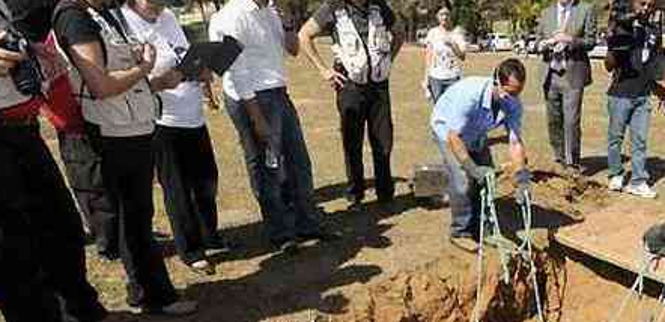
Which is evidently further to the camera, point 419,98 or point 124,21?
point 419,98

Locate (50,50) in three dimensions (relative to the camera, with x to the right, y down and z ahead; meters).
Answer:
(-1.29, -0.51, 3.08)

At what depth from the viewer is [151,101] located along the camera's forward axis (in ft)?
11.2

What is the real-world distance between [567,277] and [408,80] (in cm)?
1084

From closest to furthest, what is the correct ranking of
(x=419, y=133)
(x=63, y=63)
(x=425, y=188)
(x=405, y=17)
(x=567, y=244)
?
(x=63, y=63), (x=567, y=244), (x=425, y=188), (x=419, y=133), (x=405, y=17)

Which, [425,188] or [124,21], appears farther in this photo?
[425,188]

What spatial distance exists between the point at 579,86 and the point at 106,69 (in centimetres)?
451

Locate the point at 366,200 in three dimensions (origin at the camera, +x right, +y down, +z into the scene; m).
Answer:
(0.32, 0.37, 5.94)

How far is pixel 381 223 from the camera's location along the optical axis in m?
5.35

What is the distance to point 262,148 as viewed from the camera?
177 inches

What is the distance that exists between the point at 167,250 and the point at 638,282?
3.24 meters

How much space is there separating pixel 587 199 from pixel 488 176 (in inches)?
82.0

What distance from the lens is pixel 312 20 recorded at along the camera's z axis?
16.9 feet

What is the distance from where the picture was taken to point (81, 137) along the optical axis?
159 inches

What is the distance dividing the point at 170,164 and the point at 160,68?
657 mm

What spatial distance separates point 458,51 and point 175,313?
4.59 metres

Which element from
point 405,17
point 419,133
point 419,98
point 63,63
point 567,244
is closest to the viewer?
point 63,63

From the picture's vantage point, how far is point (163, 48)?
3952mm

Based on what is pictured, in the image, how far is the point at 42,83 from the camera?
2827mm

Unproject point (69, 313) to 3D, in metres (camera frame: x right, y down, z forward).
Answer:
(-1.41, 0.83, 3.60)

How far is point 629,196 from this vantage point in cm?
585

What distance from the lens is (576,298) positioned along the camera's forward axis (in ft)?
15.8

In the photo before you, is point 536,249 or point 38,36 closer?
point 38,36
